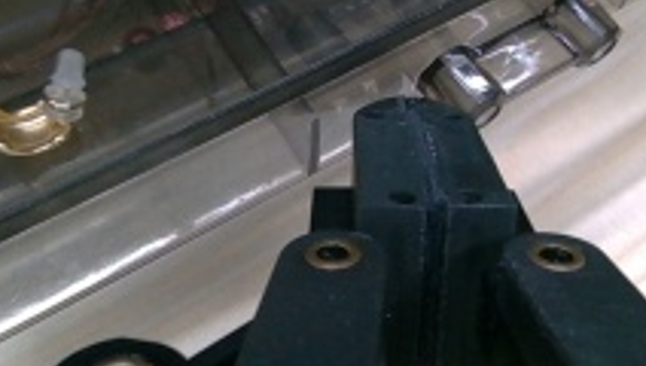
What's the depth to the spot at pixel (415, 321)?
approximately 9 centimetres
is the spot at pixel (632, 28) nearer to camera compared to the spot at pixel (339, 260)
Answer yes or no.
no
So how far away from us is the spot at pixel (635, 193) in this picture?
approximately 16 centimetres
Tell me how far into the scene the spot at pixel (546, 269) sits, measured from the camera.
approximately 7 centimetres
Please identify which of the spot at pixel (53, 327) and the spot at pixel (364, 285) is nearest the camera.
the spot at pixel (364, 285)
